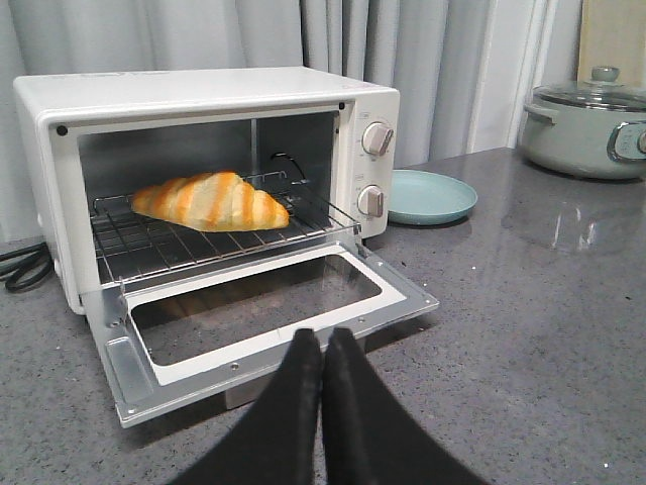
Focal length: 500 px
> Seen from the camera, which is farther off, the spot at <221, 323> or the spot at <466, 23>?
spot at <466, 23>
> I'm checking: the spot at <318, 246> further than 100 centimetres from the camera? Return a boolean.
False
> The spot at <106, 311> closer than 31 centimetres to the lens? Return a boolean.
False
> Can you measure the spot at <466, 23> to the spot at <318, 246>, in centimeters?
65.0
